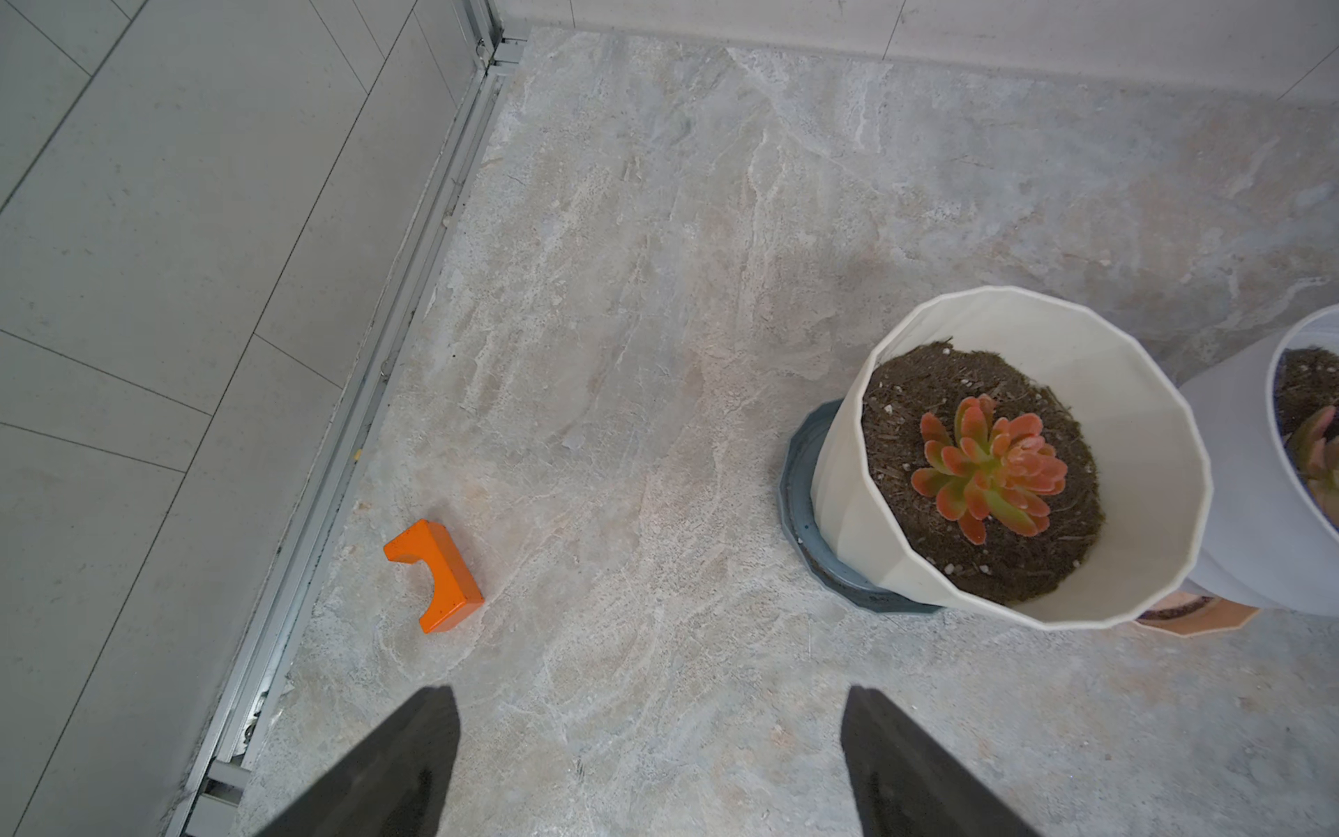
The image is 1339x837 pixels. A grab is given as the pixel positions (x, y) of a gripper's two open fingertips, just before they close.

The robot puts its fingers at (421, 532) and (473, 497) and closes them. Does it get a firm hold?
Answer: No

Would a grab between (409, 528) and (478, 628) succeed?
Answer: Yes

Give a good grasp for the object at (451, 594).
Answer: [[394, 533], [490, 621]]

